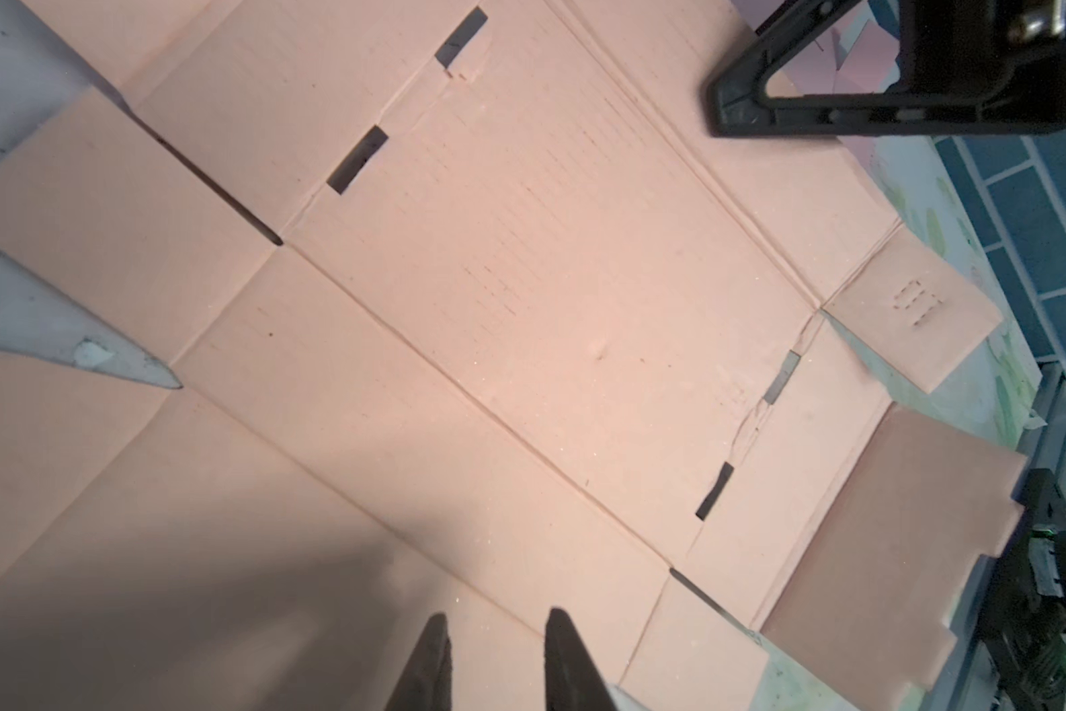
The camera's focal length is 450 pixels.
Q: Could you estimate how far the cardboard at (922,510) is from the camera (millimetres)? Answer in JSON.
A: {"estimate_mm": 160}
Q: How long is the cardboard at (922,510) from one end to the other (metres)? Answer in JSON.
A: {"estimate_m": 0.10}
